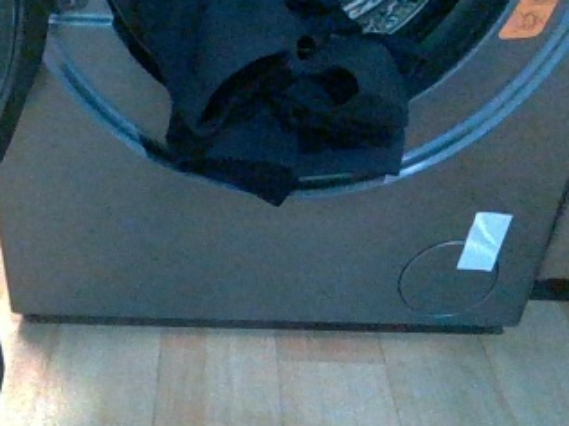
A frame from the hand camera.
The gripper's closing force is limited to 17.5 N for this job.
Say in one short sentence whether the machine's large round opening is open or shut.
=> The machine's round opening is open.
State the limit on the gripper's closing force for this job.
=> 17.5 N
Depth-wise, which is further back, the clothes at column 265, row 88 or the spot at column 530, row 286? Answer in JSON.
=> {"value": "spot at column 530, row 286"}
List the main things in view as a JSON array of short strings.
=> ["front-loading washing machine or dryer", "dark cloth", "orange sticker", "pale strip of tape or label", "round panel cover", "floor"]
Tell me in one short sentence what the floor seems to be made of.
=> The floor seems to be made of light wood or wood-look planks.
the spot at column 267, row 153 further than 0.5 metres from cam
Answer in JSON.
=> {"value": true}
